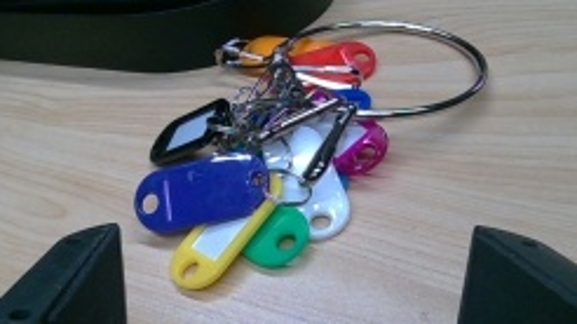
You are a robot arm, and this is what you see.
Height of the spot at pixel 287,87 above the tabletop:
0.7 inches
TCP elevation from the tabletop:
1.4 inches
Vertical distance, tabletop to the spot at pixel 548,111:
0.0 inches
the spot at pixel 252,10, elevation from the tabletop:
0.8 inches
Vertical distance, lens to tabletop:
4.9 inches
